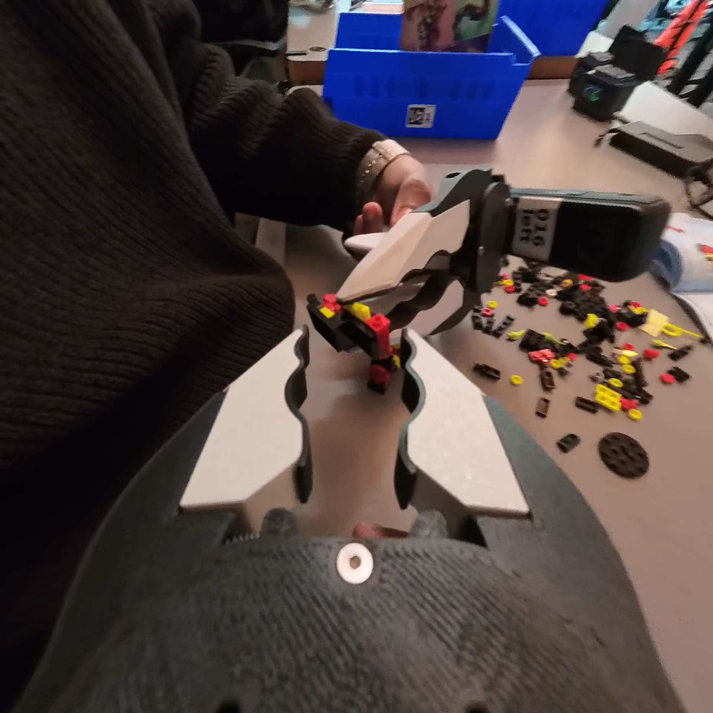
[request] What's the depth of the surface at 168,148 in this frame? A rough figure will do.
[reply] 19 cm
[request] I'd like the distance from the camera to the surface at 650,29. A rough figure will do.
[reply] 342 cm
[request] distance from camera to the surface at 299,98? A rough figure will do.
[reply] 25 cm
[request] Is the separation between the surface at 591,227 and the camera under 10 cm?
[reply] no
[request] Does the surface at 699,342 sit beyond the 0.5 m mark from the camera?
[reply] no
